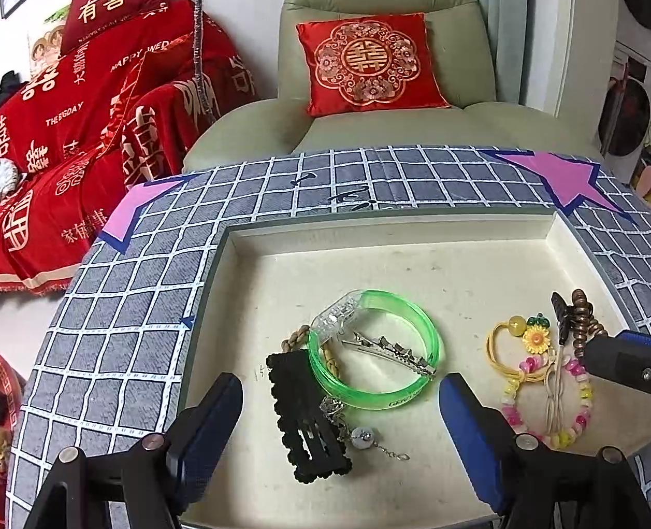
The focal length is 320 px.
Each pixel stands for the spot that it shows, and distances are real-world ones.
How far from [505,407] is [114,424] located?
258mm

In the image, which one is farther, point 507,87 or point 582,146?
point 507,87

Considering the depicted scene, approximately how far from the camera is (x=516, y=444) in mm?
61

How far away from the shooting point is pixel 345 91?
32.59 inches

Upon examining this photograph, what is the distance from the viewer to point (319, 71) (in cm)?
83.6

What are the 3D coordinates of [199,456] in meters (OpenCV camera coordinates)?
(-0.035, 0.050, 0.069)

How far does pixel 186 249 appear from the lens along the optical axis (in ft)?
0.95

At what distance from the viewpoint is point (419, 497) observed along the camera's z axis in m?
0.13

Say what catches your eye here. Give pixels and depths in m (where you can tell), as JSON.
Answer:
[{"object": "pale bead", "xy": [363, 436], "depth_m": 0.148}, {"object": "flat black scalloped hair clip", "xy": [308, 418], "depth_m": 0.151}, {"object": "translucent green bangle", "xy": [378, 351]}]

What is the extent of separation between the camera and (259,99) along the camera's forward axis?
1455 millimetres

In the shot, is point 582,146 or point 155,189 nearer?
point 155,189

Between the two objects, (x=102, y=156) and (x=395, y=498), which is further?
(x=102, y=156)

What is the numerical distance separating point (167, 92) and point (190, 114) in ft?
0.33

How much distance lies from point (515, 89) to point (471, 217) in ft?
3.79

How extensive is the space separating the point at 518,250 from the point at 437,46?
0.96m

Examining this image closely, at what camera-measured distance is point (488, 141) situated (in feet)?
2.01

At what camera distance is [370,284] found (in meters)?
0.23

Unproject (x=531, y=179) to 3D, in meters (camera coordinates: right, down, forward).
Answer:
(0.258, -0.115, 0.335)
